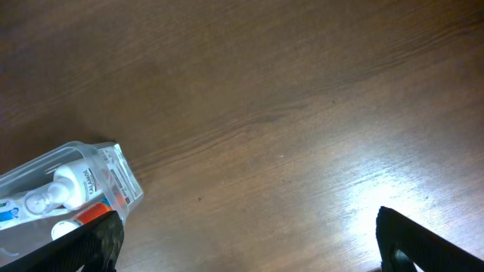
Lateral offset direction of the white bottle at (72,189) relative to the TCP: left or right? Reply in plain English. With respect to the fingers, the white bottle at (72,189) is located on the left.
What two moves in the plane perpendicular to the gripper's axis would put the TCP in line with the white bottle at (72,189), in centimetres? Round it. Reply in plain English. To center the white bottle at (72,189) on the tool axis, the gripper moves 21 centimetres to the left and 12 centimetres down.
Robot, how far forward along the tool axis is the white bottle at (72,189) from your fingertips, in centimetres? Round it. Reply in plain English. Along the tool axis, the white bottle at (72,189) sits beyond the tool tip by 18 centimetres.
